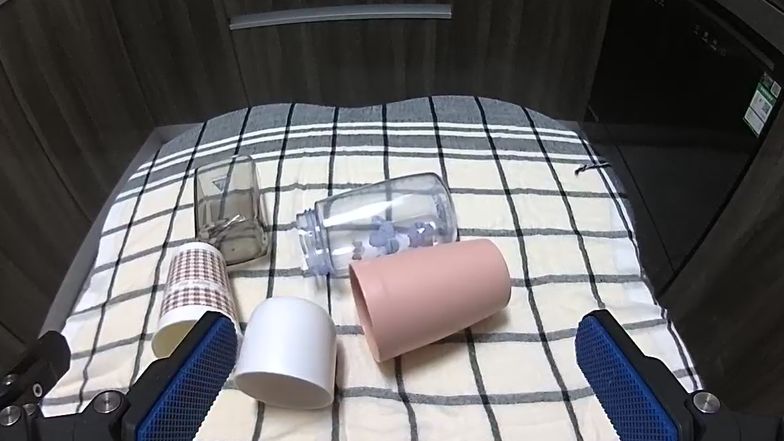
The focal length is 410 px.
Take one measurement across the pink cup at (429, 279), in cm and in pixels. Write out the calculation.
True size ~ 6.4 cm
Endpoints: (422, 248), (444, 337)
Apparent size = sqrt((444 - 422)**2 + (337 - 248)**2) = 92 px
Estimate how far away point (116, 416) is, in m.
0.06
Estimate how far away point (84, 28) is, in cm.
77.7
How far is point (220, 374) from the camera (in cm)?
9.5
